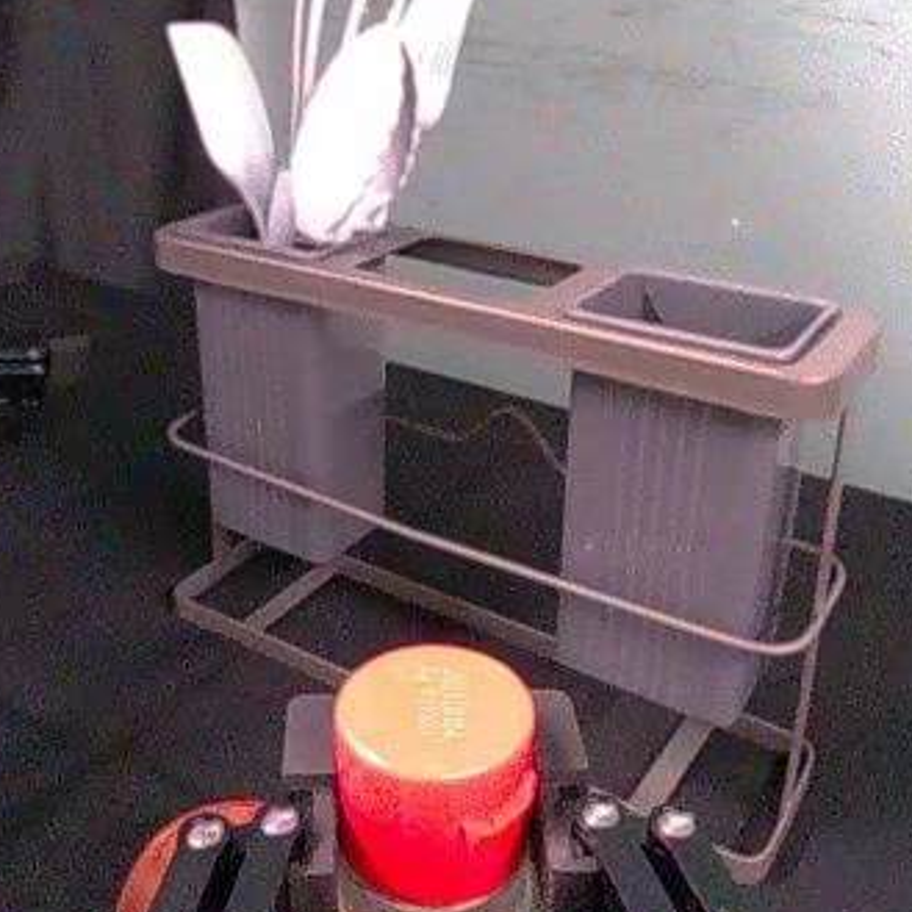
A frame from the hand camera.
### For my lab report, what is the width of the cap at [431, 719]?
2.5 cm

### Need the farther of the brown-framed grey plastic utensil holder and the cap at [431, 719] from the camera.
The brown-framed grey plastic utensil holder

